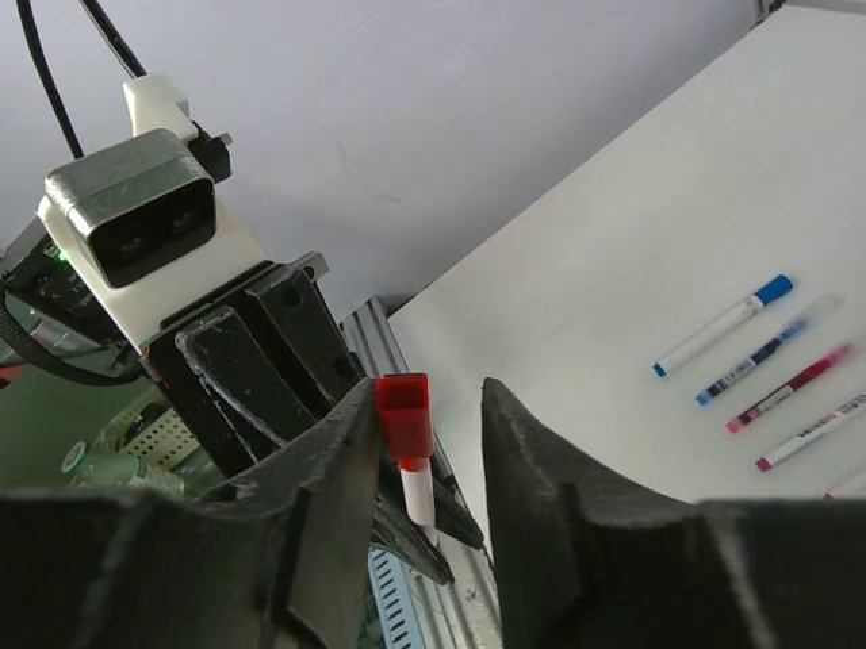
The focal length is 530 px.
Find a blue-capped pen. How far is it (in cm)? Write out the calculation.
Pixel: (826, 304)
Opposite edges: (697, 401), (836, 297)
Size in pixels = sqrt((836 - 697)**2 + (401 - 297)**2) = 174 px
Real size ~ 14.9 cm
Distance = focal length * real size / size in pixels = 530 * 14.9 / 174 = 45.4 cm
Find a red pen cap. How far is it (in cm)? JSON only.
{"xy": [401, 392], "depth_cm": 13.1}
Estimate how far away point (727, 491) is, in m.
0.42
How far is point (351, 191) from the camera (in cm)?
74.5
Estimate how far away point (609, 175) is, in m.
0.71
